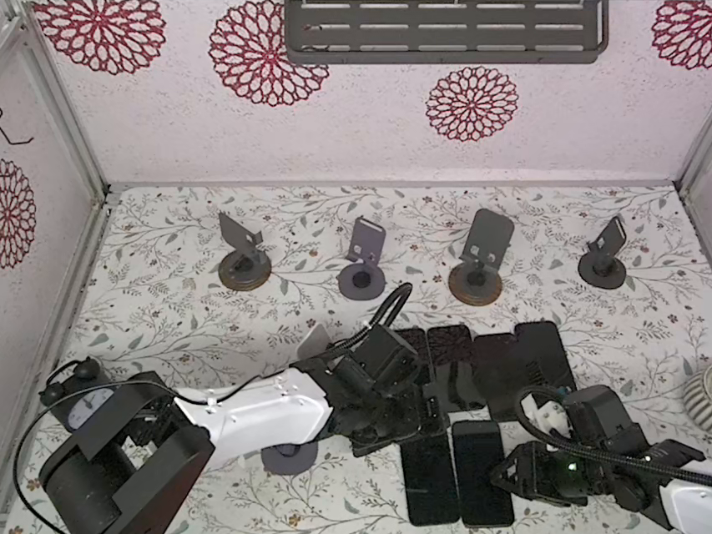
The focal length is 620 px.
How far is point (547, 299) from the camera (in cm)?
107.3
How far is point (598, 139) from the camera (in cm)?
121.9
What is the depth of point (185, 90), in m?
1.11
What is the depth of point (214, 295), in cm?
107.6
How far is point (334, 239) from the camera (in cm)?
116.3
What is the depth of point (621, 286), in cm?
108.8
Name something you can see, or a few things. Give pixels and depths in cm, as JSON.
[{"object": "black stand", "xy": [600, 267], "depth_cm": 107.2}]
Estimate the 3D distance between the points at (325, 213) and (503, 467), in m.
0.58
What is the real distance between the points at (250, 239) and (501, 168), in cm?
53.5
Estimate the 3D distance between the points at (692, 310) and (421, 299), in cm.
45.9
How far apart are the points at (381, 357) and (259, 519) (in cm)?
32.1
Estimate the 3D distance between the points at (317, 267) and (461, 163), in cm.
37.5
